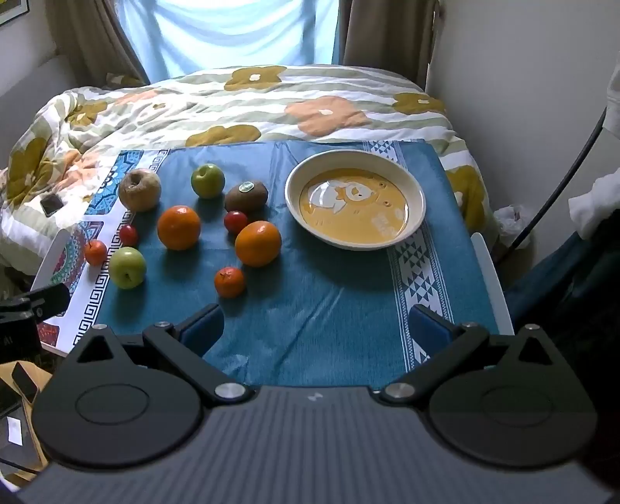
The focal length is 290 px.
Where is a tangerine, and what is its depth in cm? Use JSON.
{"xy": [179, 223], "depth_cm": 34.4}
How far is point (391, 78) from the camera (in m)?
1.231
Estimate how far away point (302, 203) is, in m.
0.420
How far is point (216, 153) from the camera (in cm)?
51.2
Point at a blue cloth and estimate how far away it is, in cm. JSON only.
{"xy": [175, 39], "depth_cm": 126.7}
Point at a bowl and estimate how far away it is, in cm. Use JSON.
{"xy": [341, 158], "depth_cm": 46.4}
